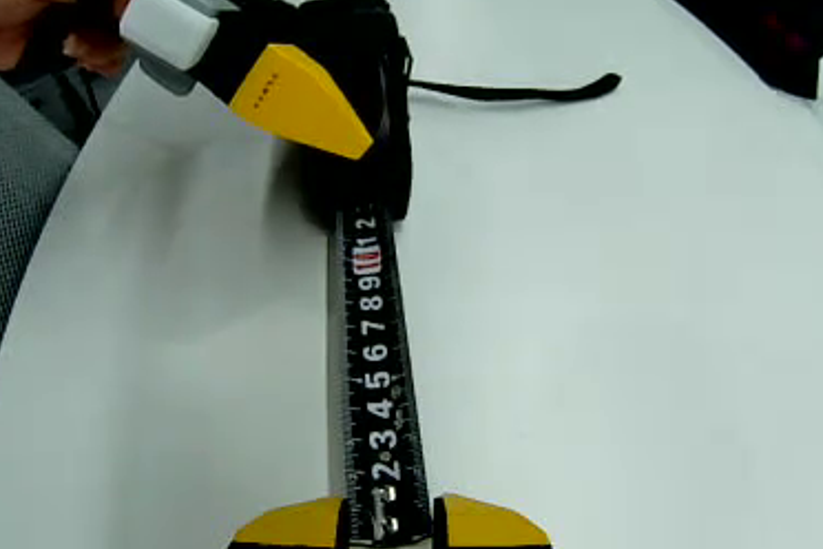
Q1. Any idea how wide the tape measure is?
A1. 23 mm

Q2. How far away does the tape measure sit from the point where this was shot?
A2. 118 mm

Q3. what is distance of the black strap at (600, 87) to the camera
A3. 263 mm

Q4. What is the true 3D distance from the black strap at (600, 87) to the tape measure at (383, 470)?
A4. 260 mm

